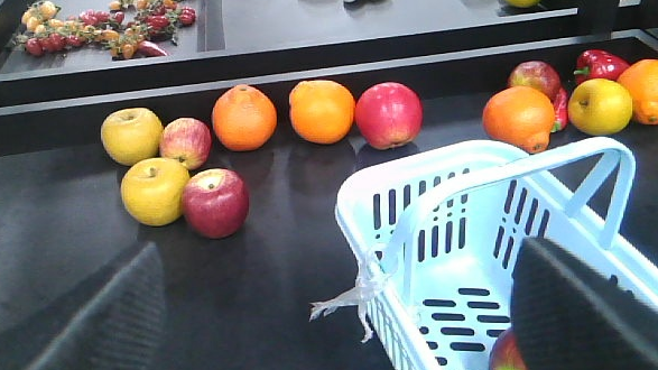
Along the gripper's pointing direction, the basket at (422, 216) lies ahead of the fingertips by 8 in.
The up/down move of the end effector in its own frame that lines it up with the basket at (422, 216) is 4 in down.
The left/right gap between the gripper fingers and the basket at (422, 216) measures 2 in right.
